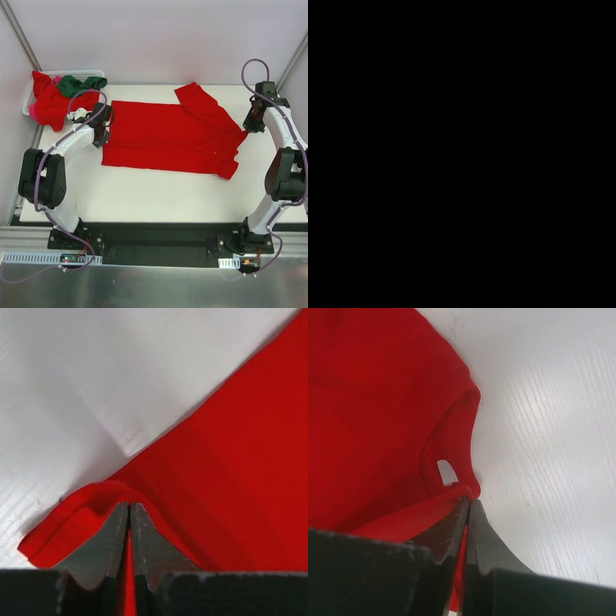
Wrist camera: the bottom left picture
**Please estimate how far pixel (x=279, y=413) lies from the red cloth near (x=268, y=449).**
Roughly 25 mm in a straight line.

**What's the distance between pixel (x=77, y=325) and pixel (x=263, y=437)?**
It comes to 137 mm.

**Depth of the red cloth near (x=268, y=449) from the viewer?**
Around 235 mm.

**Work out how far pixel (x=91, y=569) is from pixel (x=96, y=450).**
They're about 135 mm apart.

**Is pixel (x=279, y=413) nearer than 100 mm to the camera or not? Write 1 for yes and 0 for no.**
0

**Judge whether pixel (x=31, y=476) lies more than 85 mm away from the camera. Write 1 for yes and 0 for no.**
1

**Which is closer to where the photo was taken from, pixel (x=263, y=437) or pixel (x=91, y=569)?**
It's pixel (x=91, y=569).

